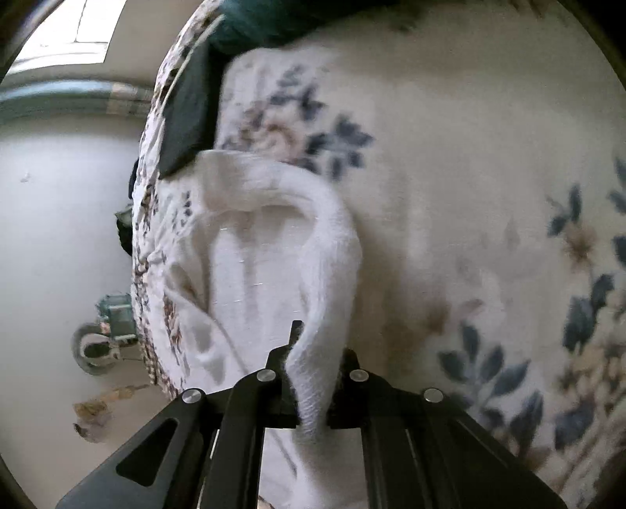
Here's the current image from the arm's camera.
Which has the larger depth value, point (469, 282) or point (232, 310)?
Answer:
Point (232, 310)
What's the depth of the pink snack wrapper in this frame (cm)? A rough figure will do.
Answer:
Pink snack wrapper not visible
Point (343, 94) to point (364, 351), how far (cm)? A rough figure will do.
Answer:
22 centimeters
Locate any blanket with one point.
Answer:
(469, 176)
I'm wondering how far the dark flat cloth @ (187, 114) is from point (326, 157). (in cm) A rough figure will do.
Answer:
37 centimeters
